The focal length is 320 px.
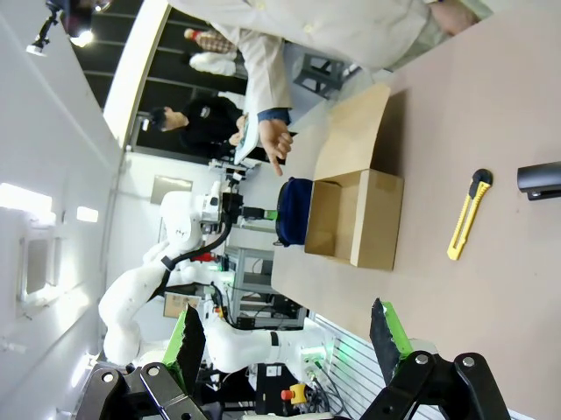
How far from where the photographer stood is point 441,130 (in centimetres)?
50.3

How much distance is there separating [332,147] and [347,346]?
23.24 inches

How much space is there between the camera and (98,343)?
499.0cm

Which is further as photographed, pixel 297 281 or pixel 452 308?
pixel 297 281

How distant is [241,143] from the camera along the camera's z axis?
2.175 m

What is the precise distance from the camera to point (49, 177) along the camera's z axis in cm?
254.0

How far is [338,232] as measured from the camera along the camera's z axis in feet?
2.668

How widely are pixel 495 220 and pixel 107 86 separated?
290.05 inches

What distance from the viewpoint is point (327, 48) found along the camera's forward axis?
2.202ft

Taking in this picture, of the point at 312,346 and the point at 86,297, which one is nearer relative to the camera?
the point at 312,346

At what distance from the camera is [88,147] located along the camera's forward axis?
3.658 metres

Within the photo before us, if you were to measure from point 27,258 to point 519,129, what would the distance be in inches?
124.79

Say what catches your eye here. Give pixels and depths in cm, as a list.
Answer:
- stapler (539, 179): 27.5 cm
- pouch (294, 211): 97.1 cm
- box (359, 211): 57.4 cm
- knife (465, 214): 43.7 cm

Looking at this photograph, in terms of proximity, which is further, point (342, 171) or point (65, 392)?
point (65, 392)

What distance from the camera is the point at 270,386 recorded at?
6.979ft

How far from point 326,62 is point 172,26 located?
5632 millimetres

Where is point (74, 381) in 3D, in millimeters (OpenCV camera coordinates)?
(-2802, 2225, 3305)

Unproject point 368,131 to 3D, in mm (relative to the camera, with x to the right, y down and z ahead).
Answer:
(174, -170, 598)
